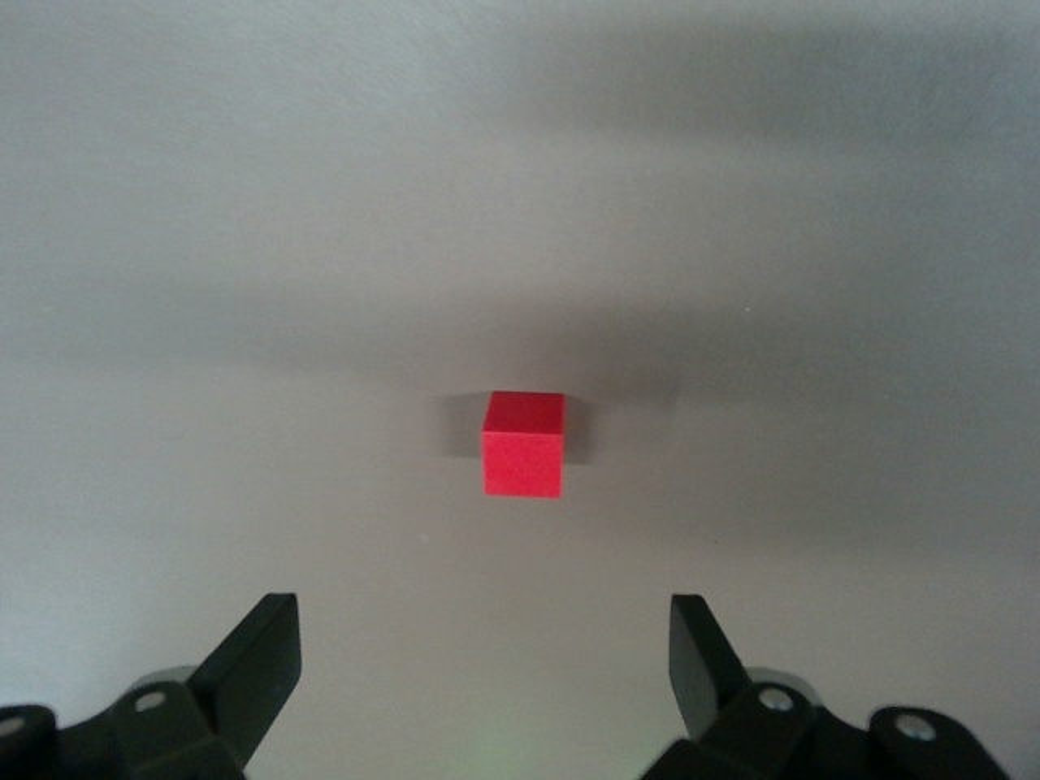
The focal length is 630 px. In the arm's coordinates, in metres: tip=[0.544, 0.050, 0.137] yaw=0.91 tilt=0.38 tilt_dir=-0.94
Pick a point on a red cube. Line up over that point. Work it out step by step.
Red cube: pixel (522, 437)
Going straight down, the gripper lands at: (528, 433)
Offset right in the image ≈ -0.002 m
Offset up in the image ≈ -0.001 m
Image right, in the arm's axes = (cos(yaw), sin(yaw)) = (cos(0.91), sin(0.91)) = (0.614, 0.790)
Image up, in the arm's axes = (-sin(yaw), cos(yaw)) = (-0.790, 0.614)
Move = offset right × image right + offset up × image up = -0.002 × (0.614, 0.790) + (-0.001) × (-0.790, 0.614) = (0.000, -0.002) m
New position = tip + move = (0.544, 0.050) + (0.000, -0.002) = (0.544, 0.048) m
Length of the move = √(0.000² + (-0.002)²) = 0.002 m
Lined up to begin with (within 0.02 m)? 0.002 < 0.02, so yes
